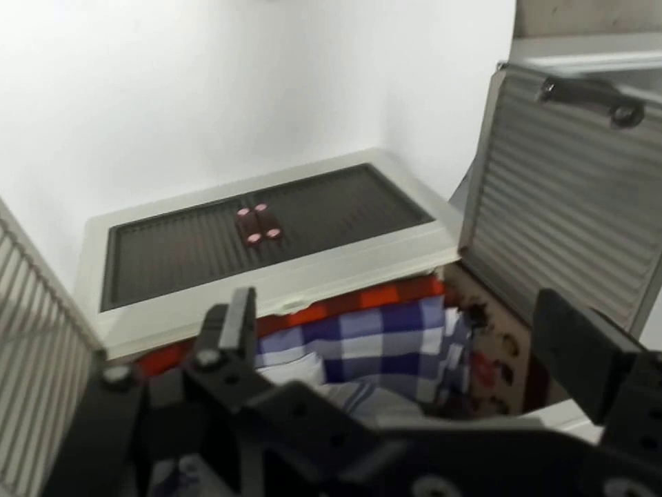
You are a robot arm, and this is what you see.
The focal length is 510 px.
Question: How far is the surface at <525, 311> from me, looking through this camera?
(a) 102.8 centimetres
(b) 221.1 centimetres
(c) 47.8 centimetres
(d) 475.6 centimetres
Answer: c

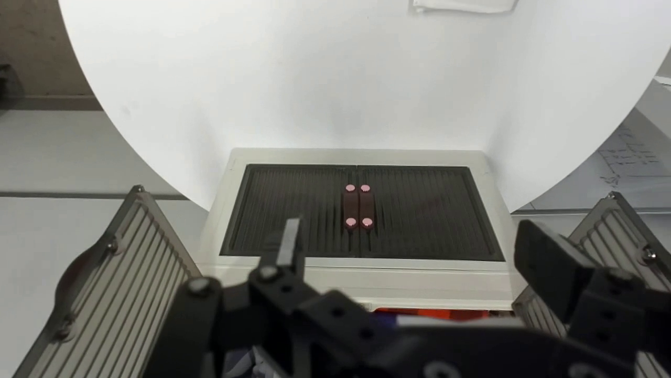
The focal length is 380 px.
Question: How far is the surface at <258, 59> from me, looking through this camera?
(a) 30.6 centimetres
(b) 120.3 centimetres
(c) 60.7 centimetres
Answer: c

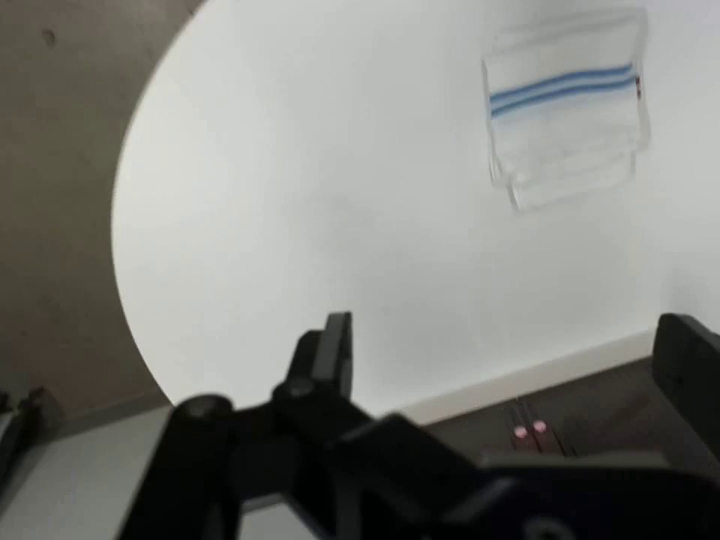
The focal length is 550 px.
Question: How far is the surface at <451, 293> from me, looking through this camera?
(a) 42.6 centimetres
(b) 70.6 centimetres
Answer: b

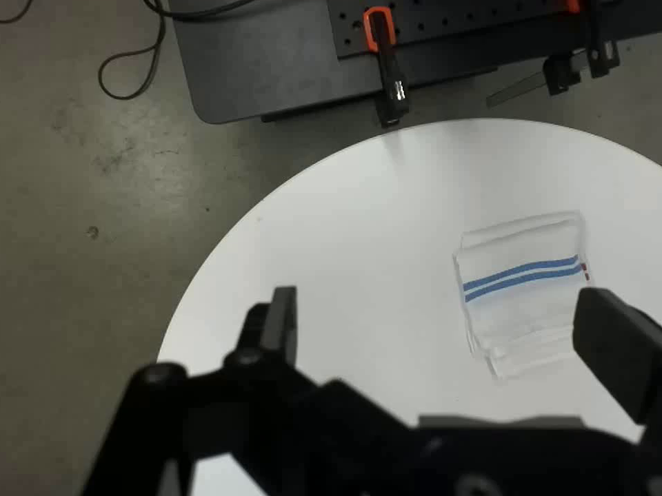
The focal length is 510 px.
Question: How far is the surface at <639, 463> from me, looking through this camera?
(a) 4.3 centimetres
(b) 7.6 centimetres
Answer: b

